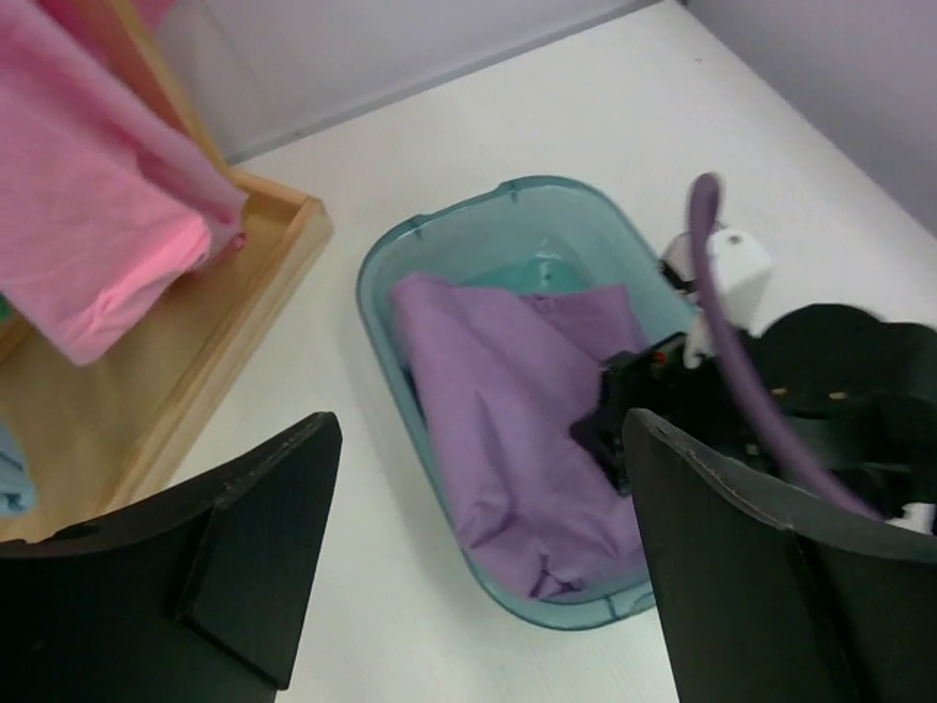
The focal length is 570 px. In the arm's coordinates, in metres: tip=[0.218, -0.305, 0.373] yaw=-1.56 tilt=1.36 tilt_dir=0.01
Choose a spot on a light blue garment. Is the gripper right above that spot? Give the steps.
Light blue garment: pixel (18, 491)
Spot straight below the gripper: (486, 563)
Error right in the picture ≈ -0.280 m
Error up in the picture ≈ 0.032 m
Picture right, in the arm's axes = (cos(yaw), sin(yaw)) = (cos(-1.56), sin(-1.56)) = (0.011, -1.000)
Picture up, in the arm's axes = (-sin(yaw), cos(yaw)) = (1.000, 0.011)
Move = error right × picture right + error up × picture up = -0.280 × (0.011, -1.000) + 0.032 × (1.000, 0.011) = (0.029, 0.280) m
Target = tip + move = (0.218, -0.305) + (0.029, 0.280) = (0.247, -0.025) m
Distance to move = √(0.029² + 0.280²) = 0.281 m
Lined up (within 0.02 m)? 0.281 ≥ 0.02, so no
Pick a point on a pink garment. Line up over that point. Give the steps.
Pink garment: pixel (114, 205)
Spot straight below the gripper: (486, 563)
Error right in the picture ≈ -0.159 m
Error up in the picture ≈ 0.118 m
Picture right, in the arm's axes = (cos(yaw), sin(yaw)) = (cos(-1.56), sin(-1.56)) = (0.011, -1.000)
Picture up, in the arm's axes = (-sin(yaw), cos(yaw)) = (1.000, 0.011)
Move = error right × picture right + error up × picture up = -0.159 × (0.011, -1.000) + 0.118 × (1.000, 0.011) = (0.116, 0.160) m
Target = tip + move = (0.218, -0.305) + (0.116, 0.160) = (0.334, -0.145) m
Distance to move = √(0.116² + 0.160²) = 0.198 m
Lined up before moving (within 0.02 m)? 0.198 ≥ 0.02, so no
